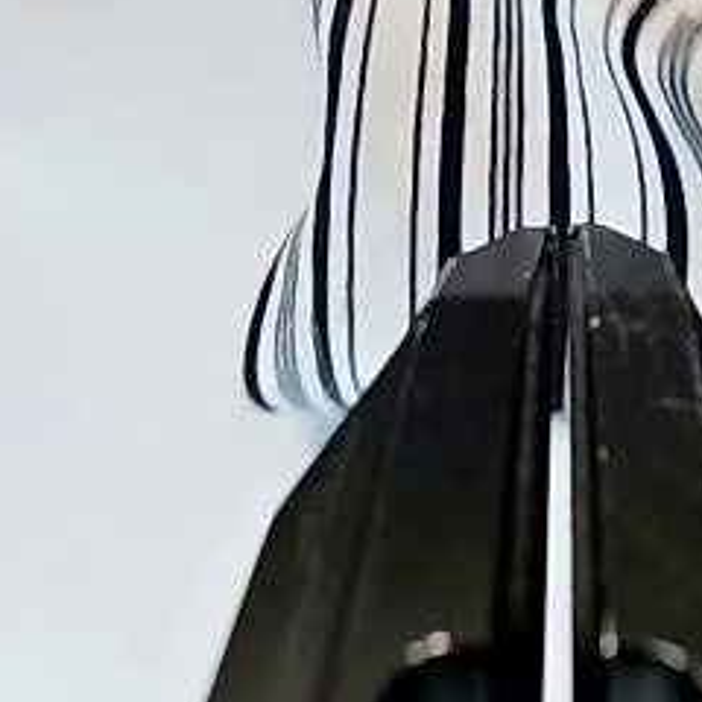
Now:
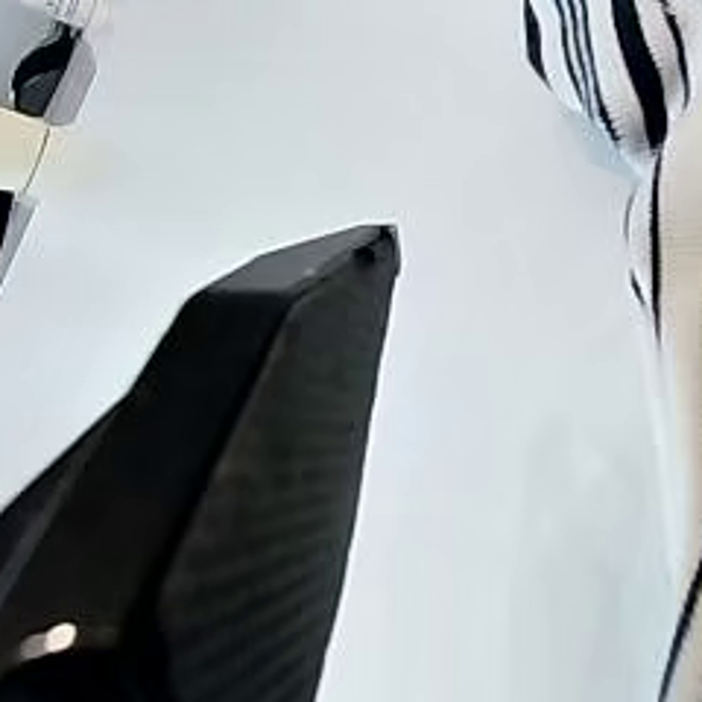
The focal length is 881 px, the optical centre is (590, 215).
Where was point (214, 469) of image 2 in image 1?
on the gripper
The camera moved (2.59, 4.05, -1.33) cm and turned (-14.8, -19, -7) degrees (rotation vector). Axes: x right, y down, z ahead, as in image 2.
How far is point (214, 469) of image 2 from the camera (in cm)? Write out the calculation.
Match in image 1: it moves with the camera, so can't triangulate
Estimated depth ≈ 5.9 cm
